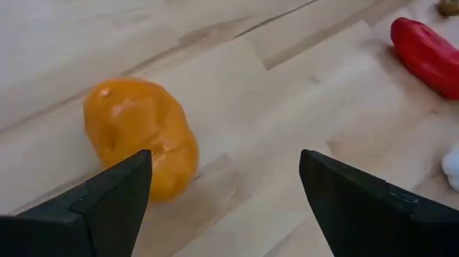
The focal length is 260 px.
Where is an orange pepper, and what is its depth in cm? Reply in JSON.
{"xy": [134, 115], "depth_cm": 16.0}
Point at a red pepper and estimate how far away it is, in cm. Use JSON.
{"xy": [427, 53], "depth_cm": 28.4}
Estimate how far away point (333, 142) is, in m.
0.255
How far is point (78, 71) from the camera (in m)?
0.210
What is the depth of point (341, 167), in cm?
8.7
